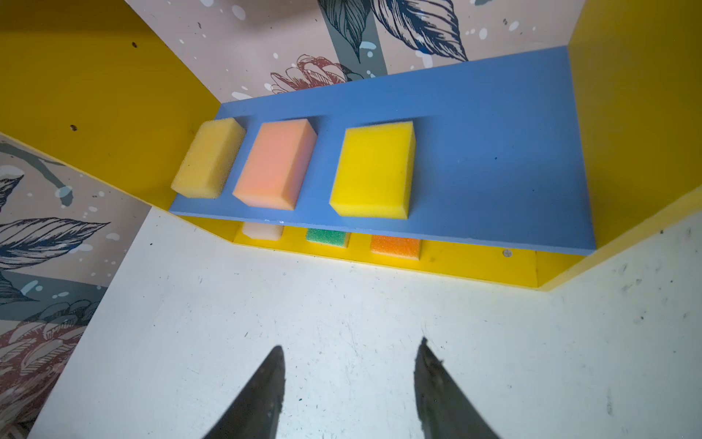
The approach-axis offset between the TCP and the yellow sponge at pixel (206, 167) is 26 cm.
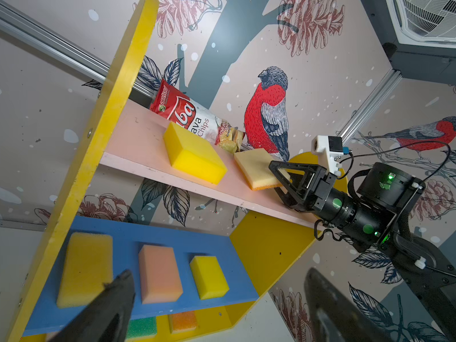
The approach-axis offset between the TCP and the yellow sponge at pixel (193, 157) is 15 cm.
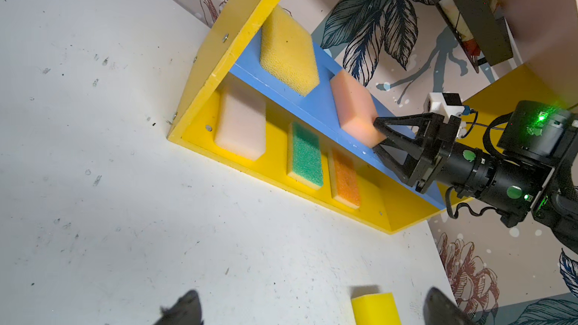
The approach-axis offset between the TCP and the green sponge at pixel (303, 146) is 37 cm.
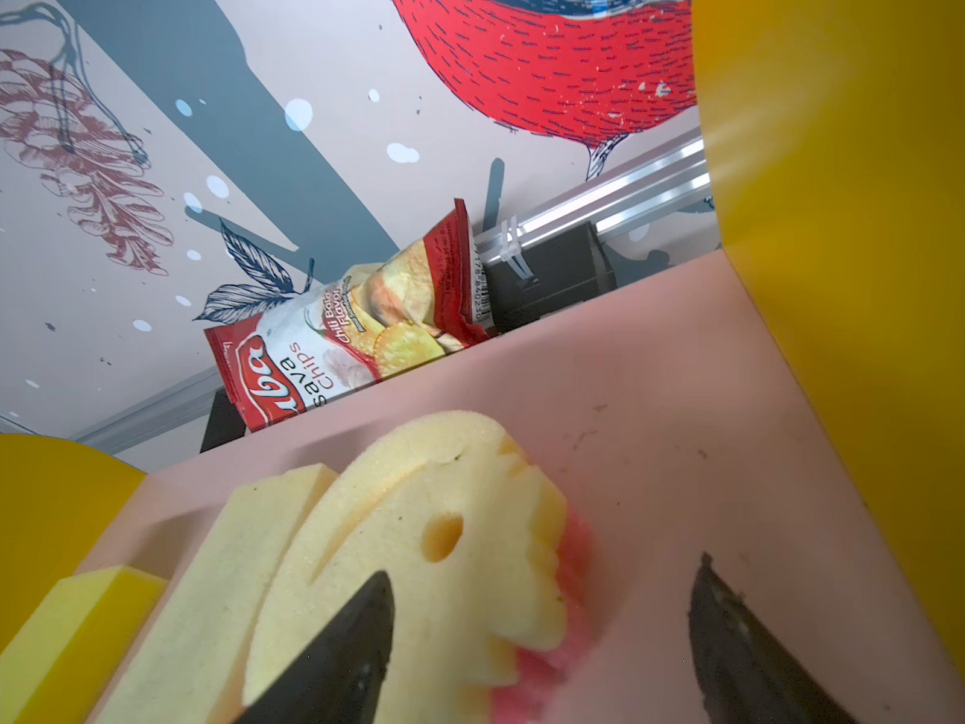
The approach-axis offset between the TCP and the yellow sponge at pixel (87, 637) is 6 cm.
